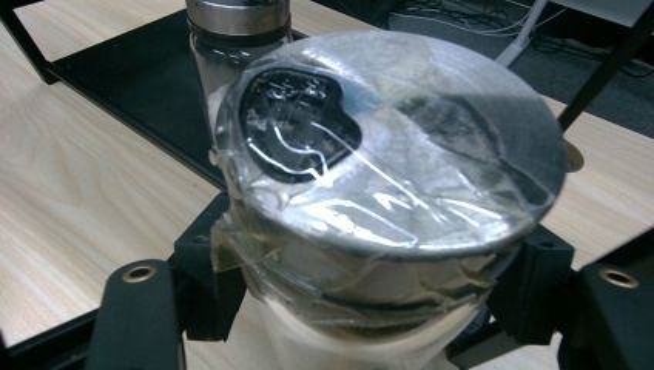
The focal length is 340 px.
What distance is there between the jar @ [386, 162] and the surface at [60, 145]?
30.8 cm.

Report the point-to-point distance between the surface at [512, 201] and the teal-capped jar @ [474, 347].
No teal-capped jar in view.

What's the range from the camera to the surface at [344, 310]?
6.2 cm.

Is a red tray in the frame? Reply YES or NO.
NO.

